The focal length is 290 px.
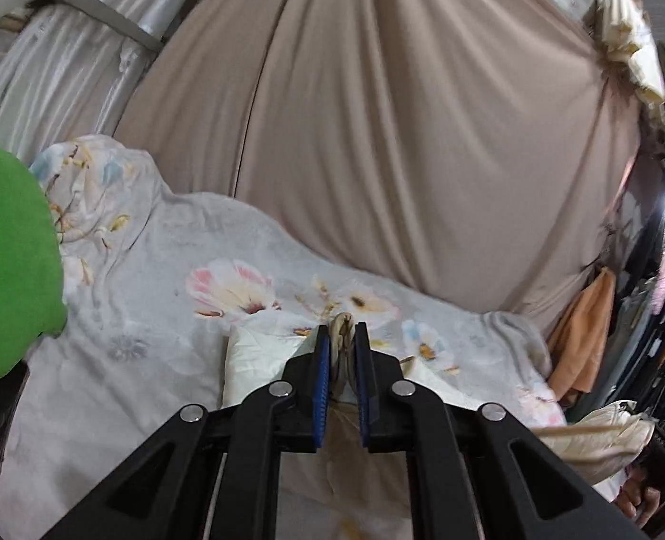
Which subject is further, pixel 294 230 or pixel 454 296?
pixel 454 296

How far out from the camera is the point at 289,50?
1.785 feet

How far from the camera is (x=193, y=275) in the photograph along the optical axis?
1.773 ft

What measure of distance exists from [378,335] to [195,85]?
2.544ft

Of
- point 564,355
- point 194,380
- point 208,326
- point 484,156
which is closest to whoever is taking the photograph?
point 194,380

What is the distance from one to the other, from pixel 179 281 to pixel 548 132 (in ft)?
3.420

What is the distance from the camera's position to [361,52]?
1.793 ft

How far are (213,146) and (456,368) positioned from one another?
2.844ft

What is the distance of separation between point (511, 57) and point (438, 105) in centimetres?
29.1

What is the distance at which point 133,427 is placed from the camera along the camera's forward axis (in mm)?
236

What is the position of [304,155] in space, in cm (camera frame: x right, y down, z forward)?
(-7.2, -28.7, 69.0)

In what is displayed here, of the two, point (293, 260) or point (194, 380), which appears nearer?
point (194, 380)

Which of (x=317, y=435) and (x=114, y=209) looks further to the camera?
(x=114, y=209)

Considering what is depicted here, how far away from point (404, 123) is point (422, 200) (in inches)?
8.42

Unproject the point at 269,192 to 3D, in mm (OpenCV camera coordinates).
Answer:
(-169, -207, 753)

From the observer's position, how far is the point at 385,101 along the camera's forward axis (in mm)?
606

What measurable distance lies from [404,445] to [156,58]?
89.4 centimetres

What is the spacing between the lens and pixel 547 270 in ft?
2.810

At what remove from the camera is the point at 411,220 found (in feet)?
2.545

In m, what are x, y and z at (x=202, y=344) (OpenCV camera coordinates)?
(-0.203, 0.118, 0.414)

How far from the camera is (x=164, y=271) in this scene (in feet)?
1.658

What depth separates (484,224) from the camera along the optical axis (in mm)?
781

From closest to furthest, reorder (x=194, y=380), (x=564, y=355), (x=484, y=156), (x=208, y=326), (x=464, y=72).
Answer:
(x=194, y=380)
(x=208, y=326)
(x=464, y=72)
(x=484, y=156)
(x=564, y=355)
